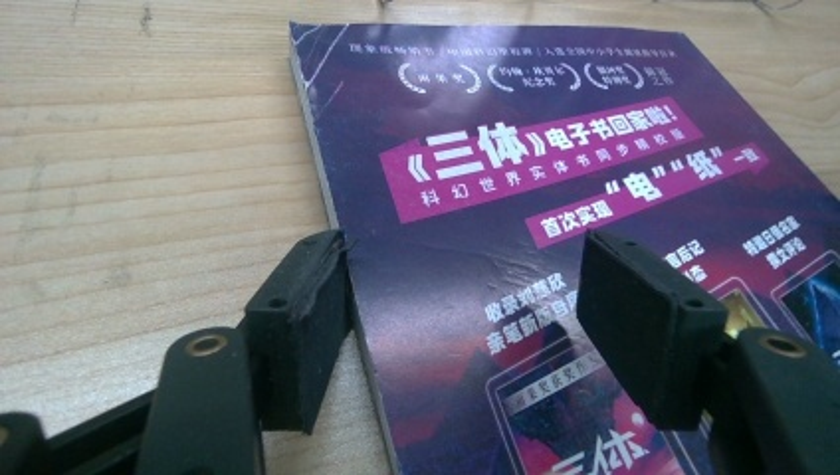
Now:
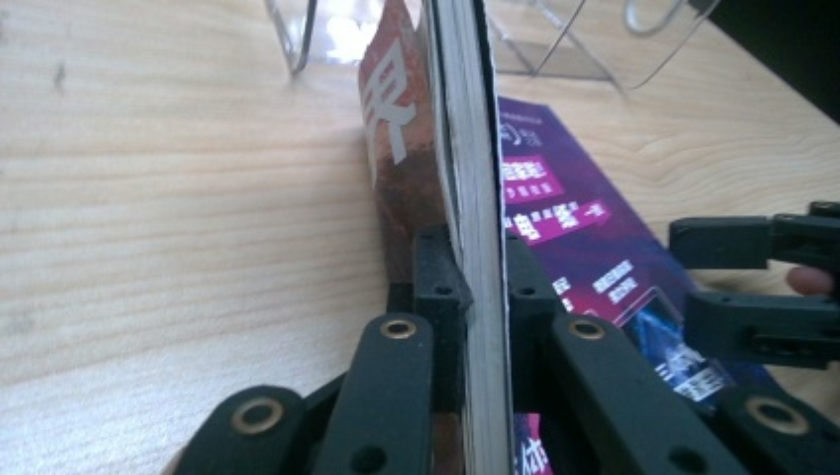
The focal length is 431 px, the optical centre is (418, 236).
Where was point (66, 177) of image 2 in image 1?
[155, 123]
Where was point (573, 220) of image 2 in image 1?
[715, 169]
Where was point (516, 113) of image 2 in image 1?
[638, 48]
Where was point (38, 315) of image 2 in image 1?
[136, 268]
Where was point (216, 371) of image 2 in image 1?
hidden
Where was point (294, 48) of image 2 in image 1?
out of view
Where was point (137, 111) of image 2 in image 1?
[222, 52]
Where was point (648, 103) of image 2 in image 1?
[805, 26]
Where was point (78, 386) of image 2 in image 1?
hidden
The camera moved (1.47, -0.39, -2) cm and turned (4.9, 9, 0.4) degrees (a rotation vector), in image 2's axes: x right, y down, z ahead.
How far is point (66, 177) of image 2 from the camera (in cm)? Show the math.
Same point in image 1: (155, 123)
Lens distortion: small
With the camera's turn undone = (155, 123) rotated by (-4.9, -9, -0.4) degrees = (57, 153)
Shift in y = 153 − 177 = -24 px
Pixels from centre = 153 − 236 = -83 px
Depth = (focal length × move down − pixels from centre × move ahead) / shift = (431 × (-0.39) − (-83) × (-2)) / (-24) = (-168.09 − 166) / (-24) = -334.09 / (-24) = 13.9 cm
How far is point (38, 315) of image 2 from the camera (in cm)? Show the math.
Same point in image 1: (136, 268)
Lens distortion: small
With the camera's turn undone = (136, 268) rotated by (-4.9, -9, -0.4) degrees = (24, 315)
Shift in x = 24 − 38 = -14 px
Pixels from centre = 24 − 418 = -394 px
Depth = (focal length × move right − pixels from centre × move ahead) / shift = (431 × 1.47 − (-394) × (-2)) / (-14) = (633.57 − 788) / (-14) = -154.43 / (-14) = 11.0 cm
